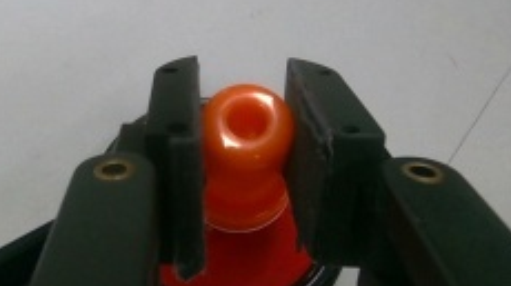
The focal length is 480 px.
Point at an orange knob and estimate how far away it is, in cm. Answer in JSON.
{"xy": [245, 114], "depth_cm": 10.1}
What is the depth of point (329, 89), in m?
0.10
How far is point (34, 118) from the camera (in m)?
0.14
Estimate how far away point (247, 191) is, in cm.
10.1
